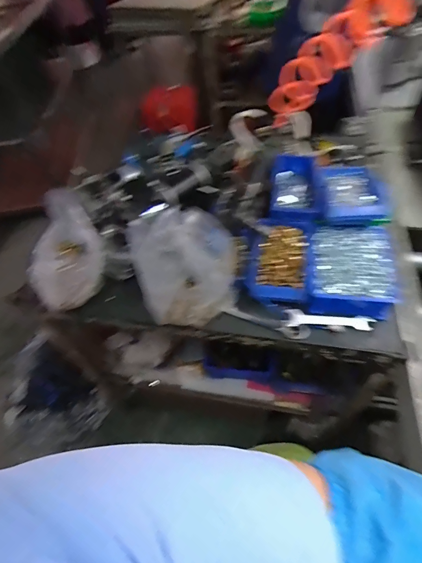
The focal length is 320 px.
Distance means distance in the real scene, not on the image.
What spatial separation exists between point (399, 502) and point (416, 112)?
1206mm

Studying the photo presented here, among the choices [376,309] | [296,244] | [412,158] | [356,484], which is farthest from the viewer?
[412,158]

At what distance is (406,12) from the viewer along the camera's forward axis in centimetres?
110.5

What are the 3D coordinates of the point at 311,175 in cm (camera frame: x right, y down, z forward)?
(22.5, -23.9, 71.1)

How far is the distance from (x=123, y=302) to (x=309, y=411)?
0.620 metres

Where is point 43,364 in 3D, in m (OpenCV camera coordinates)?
(-0.752, 0.372, 1.422)

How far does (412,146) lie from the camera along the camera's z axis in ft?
3.028

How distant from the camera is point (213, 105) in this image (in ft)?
6.811

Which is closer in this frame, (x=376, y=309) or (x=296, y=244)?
(x=376, y=309)

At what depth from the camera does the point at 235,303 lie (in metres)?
0.643

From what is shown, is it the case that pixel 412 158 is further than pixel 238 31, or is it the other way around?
pixel 238 31

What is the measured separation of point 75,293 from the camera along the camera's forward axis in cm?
63.2

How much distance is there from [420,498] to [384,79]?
4.884 feet

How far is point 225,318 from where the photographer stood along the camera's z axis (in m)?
0.638

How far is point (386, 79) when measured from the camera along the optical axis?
4.080ft

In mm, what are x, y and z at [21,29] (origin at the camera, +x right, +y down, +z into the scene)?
(-801, -1064, 1339)

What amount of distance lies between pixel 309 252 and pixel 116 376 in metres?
0.739

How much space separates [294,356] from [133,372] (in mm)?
495

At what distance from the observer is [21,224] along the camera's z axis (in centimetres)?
190.7

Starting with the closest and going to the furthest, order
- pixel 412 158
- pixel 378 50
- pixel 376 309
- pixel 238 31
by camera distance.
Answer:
pixel 376 309, pixel 412 158, pixel 378 50, pixel 238 31

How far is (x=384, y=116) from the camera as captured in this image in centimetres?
107.5

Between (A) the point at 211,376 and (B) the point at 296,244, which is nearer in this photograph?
(B) the point at 296,244

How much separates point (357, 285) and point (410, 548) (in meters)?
0.438
